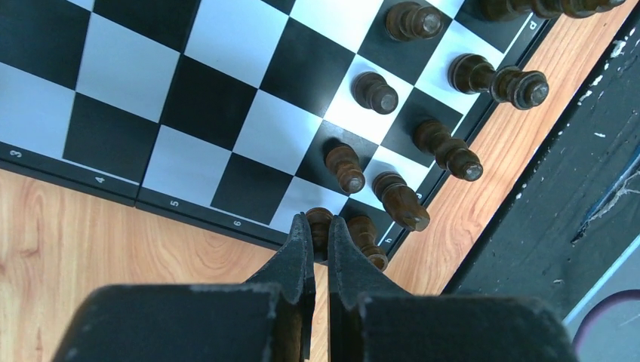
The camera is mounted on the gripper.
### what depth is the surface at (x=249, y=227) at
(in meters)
Roughly 0.17 meters from the viewpoint.

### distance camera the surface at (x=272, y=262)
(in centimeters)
9 centimeters.

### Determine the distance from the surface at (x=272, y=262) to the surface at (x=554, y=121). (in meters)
It comes to 0.19 meters.

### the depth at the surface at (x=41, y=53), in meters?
Around 0.12 meters.

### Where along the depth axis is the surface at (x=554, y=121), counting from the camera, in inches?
I'd estimate 8 inches.

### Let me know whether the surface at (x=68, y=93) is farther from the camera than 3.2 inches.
Yes.

